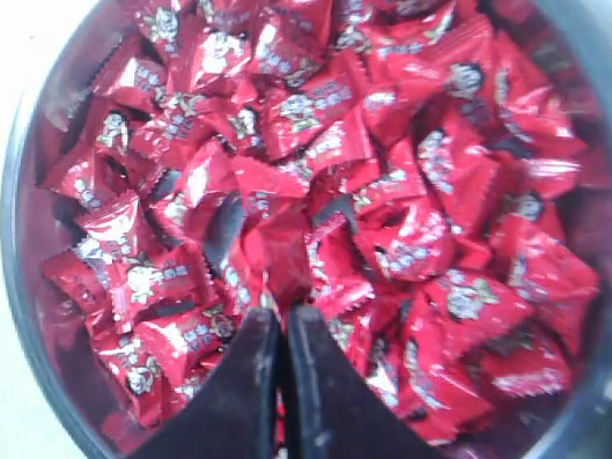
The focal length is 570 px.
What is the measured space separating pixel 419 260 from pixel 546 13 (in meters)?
0.085

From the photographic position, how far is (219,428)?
0.245 ft

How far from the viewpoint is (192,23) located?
214 mm

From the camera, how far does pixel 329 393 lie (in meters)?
0.084

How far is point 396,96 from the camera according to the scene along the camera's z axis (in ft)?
0.612

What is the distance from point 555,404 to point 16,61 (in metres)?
0.264

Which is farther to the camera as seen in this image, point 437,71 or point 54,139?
point 54,139

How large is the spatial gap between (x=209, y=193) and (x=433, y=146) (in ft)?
0.286

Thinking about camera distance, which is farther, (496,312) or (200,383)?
(200,383)

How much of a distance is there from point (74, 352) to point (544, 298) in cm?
18.5

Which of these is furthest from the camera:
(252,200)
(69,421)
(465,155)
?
(69,421)

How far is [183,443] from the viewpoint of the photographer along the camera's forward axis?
0.071m

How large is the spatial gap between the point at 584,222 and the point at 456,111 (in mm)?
52

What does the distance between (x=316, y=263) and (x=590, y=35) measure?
113 mm

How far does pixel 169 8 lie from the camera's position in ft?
0.687

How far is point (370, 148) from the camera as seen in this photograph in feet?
0.654

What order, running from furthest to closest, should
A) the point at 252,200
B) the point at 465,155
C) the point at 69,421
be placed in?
the point at 69,421
the point at 252,200
the point at 465,155

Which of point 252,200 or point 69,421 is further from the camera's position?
point 69,421

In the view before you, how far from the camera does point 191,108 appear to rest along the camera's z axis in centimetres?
22.0

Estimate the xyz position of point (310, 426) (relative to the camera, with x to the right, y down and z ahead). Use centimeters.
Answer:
(0.1, 2.6, 7.6)

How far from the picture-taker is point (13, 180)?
0.229 m

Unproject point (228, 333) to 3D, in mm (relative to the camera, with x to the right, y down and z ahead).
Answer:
(-31, 42, 232)

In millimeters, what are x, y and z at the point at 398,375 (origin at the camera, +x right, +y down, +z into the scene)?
(32, 51, 205)
